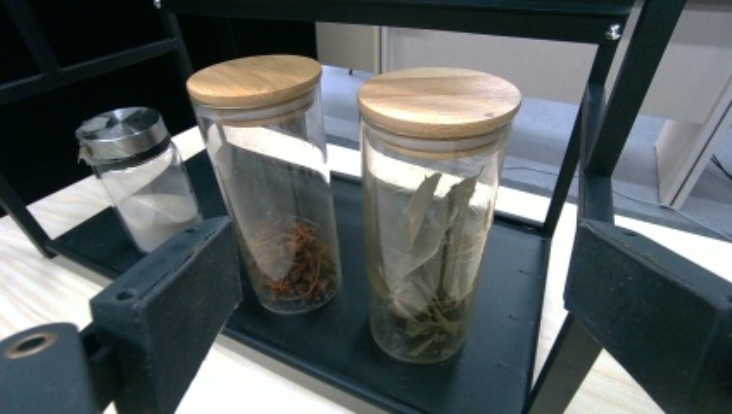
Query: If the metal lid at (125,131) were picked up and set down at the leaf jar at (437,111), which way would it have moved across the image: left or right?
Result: right
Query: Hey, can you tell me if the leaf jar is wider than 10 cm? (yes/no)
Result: no
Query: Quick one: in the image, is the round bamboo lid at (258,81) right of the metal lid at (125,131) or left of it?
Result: right
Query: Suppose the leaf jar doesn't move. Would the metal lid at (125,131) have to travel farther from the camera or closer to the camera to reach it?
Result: closer
